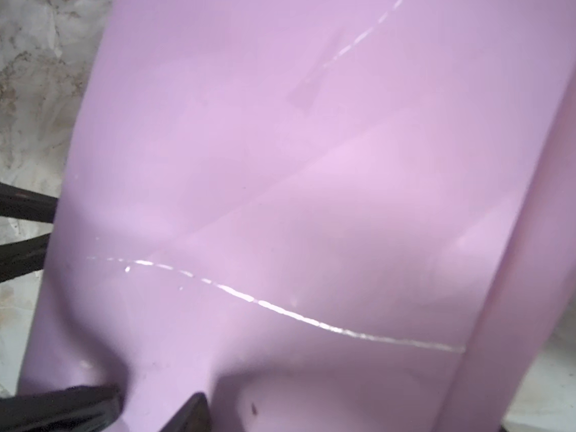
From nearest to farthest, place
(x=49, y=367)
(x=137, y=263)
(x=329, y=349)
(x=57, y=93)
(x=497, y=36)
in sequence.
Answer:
(x=497, y=36) < (x=329, y=349) < (x=137, y=263) < (x=49, y=367) < (x=57, y=93)

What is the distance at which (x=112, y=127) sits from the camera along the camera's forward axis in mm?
106

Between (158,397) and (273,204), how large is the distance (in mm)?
67

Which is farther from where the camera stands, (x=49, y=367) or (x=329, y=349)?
(x=49, y=367)

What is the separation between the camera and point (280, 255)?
0.08 metres

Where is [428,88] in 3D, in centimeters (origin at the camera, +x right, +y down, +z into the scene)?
(2.8, -2.3, 6.3)

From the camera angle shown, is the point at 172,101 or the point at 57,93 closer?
the point at 172,101

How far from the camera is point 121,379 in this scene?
0.11m

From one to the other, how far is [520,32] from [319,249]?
0.06 metres

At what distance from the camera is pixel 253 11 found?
0.271 feet

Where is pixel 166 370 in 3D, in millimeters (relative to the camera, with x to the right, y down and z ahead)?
(-34, 42, 105)

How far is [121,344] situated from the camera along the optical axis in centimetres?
11.2

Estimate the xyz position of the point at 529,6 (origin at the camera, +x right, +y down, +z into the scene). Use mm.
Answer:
(43, -35, 56)

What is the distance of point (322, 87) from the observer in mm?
74

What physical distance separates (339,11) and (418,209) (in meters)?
0.04

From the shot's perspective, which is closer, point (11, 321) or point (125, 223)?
point (125, 223)

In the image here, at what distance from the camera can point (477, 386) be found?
0.229 ft

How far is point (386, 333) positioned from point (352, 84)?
5.1 centimetres

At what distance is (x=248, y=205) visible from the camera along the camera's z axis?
86 mm

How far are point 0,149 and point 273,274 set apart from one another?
272mm

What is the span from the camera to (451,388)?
0.234 ft

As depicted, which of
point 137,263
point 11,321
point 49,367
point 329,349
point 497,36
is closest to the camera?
point 497,36

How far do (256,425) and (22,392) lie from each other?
93 mm
